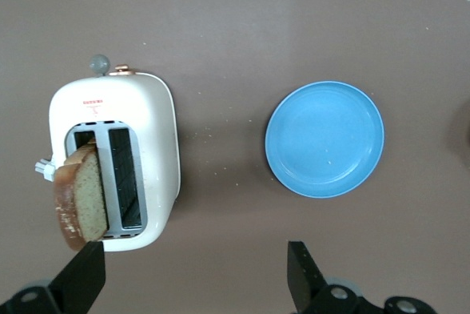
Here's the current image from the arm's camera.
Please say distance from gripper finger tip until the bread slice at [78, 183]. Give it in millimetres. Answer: 210mm
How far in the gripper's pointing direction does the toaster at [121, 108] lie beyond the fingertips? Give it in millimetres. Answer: 202mm
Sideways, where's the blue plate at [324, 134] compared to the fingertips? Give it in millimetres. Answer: 194mm right
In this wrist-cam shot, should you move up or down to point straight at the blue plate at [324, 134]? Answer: Up
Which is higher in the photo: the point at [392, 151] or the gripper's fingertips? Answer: The point at [392, 151]
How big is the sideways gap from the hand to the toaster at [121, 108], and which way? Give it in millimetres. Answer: 101mm left
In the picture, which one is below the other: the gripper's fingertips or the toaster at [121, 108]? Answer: The gripper's fingertips
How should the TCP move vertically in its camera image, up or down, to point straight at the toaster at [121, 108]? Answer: Up
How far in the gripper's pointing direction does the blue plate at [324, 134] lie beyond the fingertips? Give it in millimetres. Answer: 368mm
